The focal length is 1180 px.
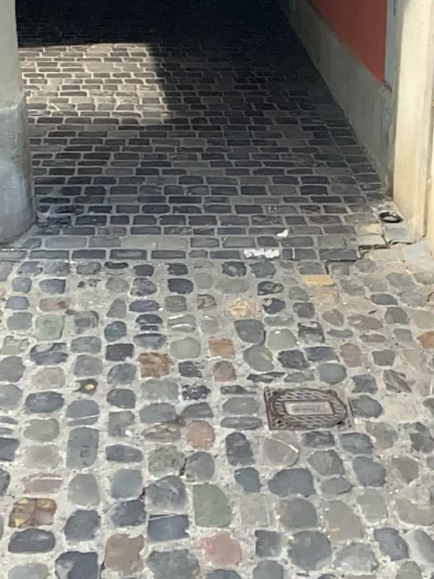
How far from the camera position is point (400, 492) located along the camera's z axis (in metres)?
2.59

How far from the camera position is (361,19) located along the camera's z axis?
4413 mm

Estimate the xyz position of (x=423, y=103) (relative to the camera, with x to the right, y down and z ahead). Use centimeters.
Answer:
(63, -57, 356)

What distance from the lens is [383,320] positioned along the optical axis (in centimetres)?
330

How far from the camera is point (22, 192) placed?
402cm

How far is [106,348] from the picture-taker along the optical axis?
10.3 ft

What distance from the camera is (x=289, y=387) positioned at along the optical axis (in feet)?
9.79

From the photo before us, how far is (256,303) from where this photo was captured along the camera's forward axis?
11.1 feet

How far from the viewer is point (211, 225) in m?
3.85

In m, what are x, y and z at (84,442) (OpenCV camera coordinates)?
(-0.30, 0.34, 2.74)

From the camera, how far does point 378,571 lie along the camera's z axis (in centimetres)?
236
